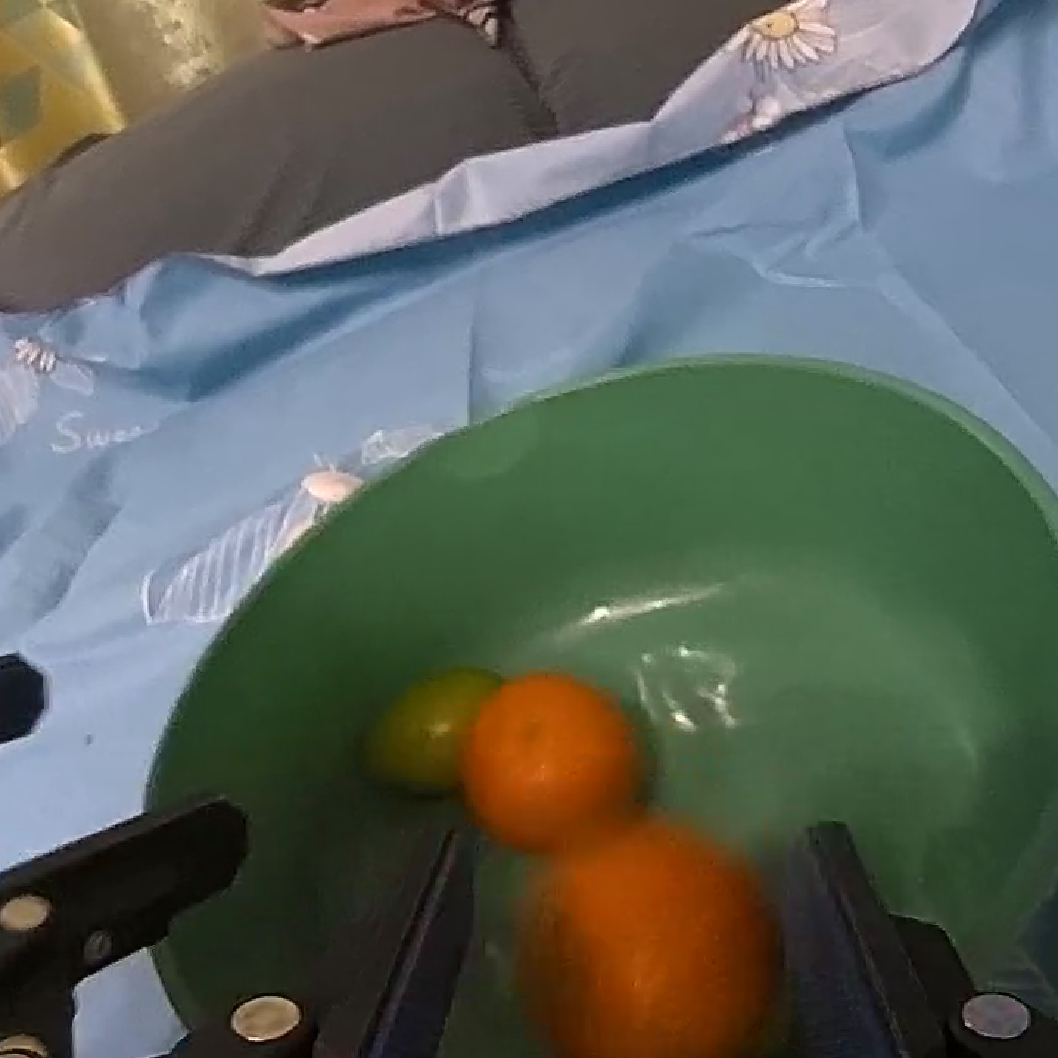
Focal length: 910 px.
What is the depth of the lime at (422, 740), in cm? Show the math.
Actual size: about 3.5 cm
Endpoints: (402, 788), (452, 673)
Apparent size = sqrt((452 - 402)^2 + (788 - 673)^2) = 125 px
Depth = focal length * actual size / apparent size = 910 * 3.5 / 125 = 25.5 cm
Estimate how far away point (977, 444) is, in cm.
17.9
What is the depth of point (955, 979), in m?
0.083
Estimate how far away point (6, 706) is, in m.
0.159
